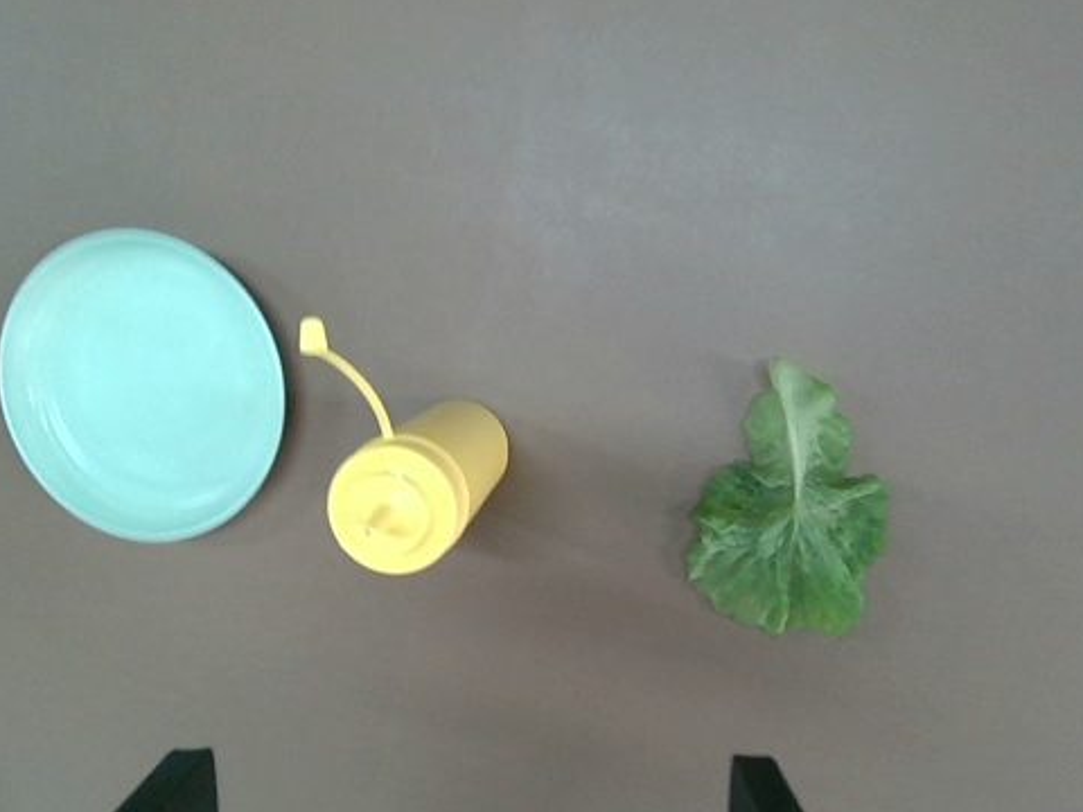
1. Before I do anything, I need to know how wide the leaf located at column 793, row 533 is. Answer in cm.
Approx. 11 cm
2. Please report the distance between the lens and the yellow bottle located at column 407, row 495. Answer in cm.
Approx. 39 cm
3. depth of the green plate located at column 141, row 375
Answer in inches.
Approx. 23 in
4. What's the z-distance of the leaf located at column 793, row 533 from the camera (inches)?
Approx. 21 in
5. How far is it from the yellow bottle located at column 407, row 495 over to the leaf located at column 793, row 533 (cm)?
Approx. 25 cm
